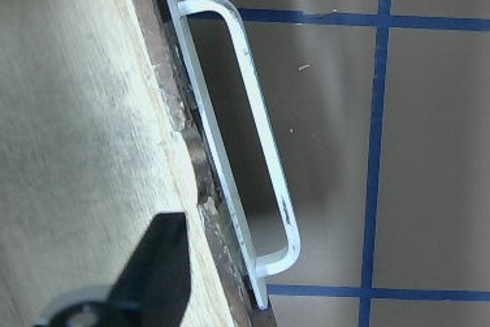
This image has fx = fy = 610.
From where the fingers are now, what move reaches the handle at column 281, row 259? Give all three directions.
0.042 m to the left / 0.109 m down / 0.178 m forward.
